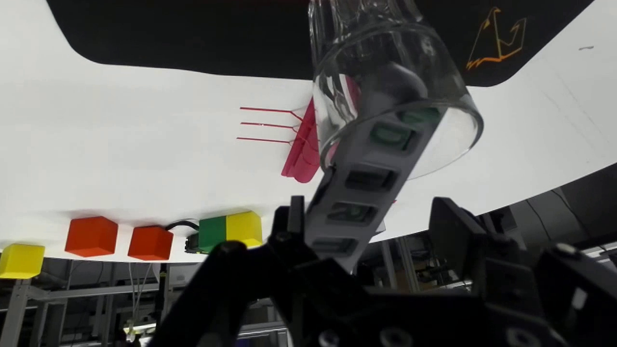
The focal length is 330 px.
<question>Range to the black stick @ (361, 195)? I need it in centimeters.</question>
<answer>around 16.0 cm</answer>
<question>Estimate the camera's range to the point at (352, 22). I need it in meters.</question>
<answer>around 0.167 m</answer>
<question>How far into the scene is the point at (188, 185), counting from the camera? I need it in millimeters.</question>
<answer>around 451 mm</answer>
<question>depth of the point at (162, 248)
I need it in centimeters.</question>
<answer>around 59.8 cm</answer>
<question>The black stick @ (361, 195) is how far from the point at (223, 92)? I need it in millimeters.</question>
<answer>around 184 mm</answer>
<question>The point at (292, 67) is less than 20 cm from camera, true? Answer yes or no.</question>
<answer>no</answer>
